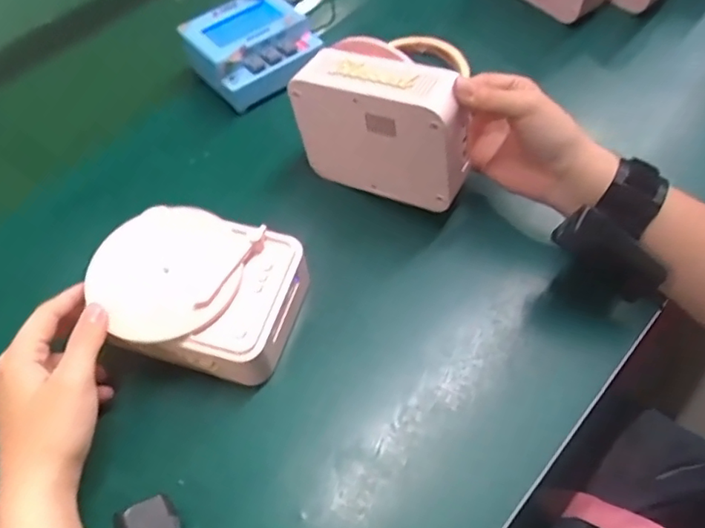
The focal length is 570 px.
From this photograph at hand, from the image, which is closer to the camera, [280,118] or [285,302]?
[285,302]

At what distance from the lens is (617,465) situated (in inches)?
19.44

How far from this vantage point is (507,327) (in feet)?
1.304

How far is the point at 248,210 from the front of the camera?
667 mm

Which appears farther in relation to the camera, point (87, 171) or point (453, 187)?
point (87, 171)

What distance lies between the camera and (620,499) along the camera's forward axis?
458mm

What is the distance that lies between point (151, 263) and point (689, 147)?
1.980ft

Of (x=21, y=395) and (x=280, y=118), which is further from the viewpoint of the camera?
(x=280, y=118)

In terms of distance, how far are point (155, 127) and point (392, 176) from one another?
32.1cm

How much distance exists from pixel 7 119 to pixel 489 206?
55.3cm

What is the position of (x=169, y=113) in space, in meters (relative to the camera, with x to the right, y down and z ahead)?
(-0.193, -0.159, 0.601)

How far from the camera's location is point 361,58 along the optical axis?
0.400 meters

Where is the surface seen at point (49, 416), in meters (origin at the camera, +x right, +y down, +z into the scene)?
(-0.168, 0.084, 0.314)

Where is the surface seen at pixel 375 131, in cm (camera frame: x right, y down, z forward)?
(1.6, -9.4, 40.2)

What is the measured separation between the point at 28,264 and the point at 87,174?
0.517 feet

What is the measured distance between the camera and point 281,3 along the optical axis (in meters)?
0.543

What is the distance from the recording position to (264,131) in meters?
0.574

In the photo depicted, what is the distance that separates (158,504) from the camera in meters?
0.316

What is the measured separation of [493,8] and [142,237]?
431 mm

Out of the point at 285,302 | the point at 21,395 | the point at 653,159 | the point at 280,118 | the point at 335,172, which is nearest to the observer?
the point at 21,395

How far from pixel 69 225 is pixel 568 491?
25.08 inches

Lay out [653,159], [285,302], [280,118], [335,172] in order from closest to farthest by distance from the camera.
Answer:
[285,302]
[335,172]
[280,118]
[653,159]

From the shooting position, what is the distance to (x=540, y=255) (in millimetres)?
446
